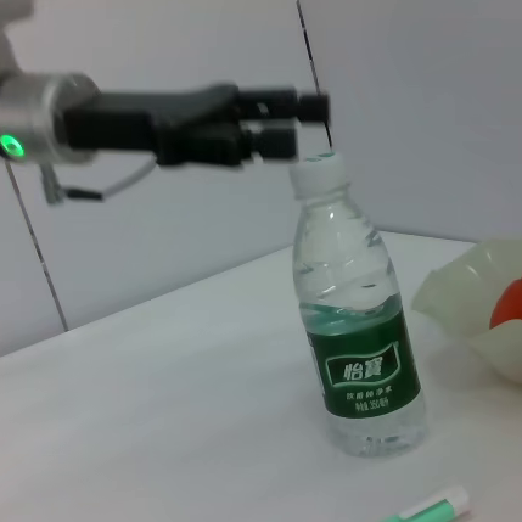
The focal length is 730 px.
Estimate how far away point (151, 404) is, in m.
0.597
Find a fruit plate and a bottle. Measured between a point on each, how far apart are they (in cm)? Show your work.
Fruit plate: pixel (460, 292), depth ~ 54.4 cm
Bottle: pixel (347, 291), depth ~ 40.4 cm
Offset across the image ~ 9.7 cm
Depth offset = 54.4 - 40.4 = 14.0 cm
Distance = sqrt(offset across the image**2 + depth offset**2) = sqrt(9.7**2 + 14.0**2) = 17.0 cm
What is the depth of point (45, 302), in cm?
85.6
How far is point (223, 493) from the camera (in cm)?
44.0
